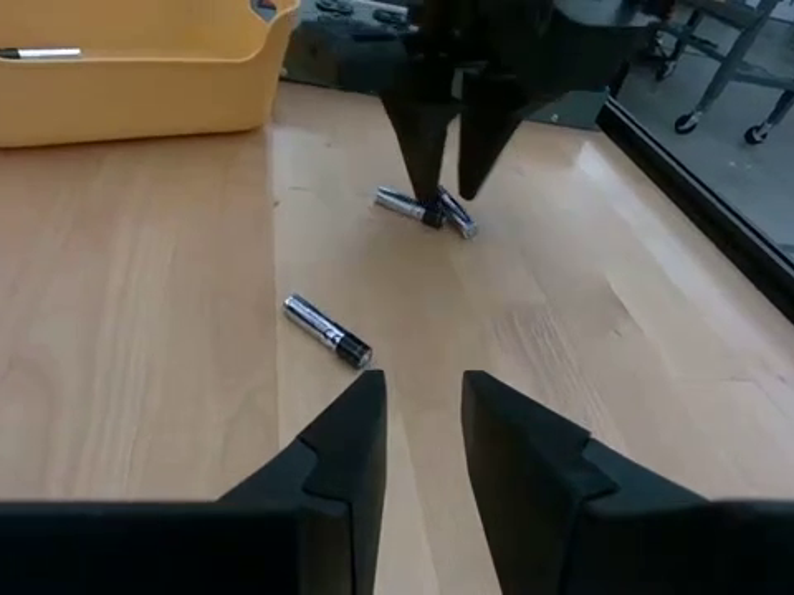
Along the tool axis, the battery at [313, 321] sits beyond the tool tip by 4 inches.
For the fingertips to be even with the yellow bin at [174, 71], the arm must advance 9 inches.
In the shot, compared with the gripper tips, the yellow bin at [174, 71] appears higher.
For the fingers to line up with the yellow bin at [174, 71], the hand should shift 5 inches left.
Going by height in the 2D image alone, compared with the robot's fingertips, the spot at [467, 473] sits lower.
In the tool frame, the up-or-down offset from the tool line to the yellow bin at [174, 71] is 3 inches up.
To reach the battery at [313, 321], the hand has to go left.
